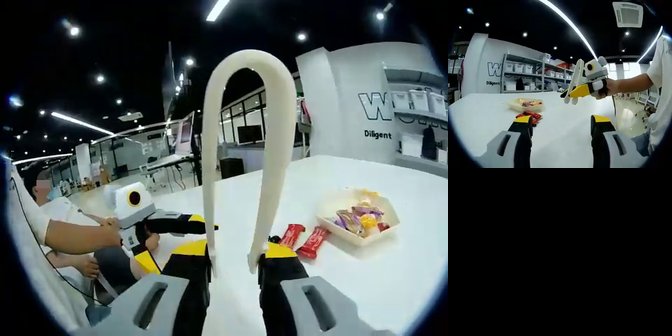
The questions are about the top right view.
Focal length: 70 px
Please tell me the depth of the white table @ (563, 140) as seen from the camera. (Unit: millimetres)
It's 137 millimetres away.
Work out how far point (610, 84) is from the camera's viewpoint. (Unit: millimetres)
Roughly 225 millimetres.
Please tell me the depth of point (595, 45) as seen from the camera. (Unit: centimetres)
Point (595, 45) sits about 307.6 centimetres away.
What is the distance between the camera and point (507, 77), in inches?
84.7 inches, roughly.
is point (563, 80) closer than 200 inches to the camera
Yes
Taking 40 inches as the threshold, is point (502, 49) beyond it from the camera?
Yes
